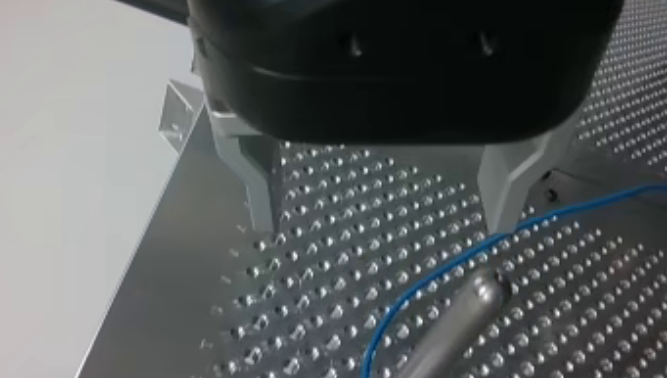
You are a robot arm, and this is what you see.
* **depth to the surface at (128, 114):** 422mm.
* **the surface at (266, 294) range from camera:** 330mm.
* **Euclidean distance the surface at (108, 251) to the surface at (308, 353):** 120mm.
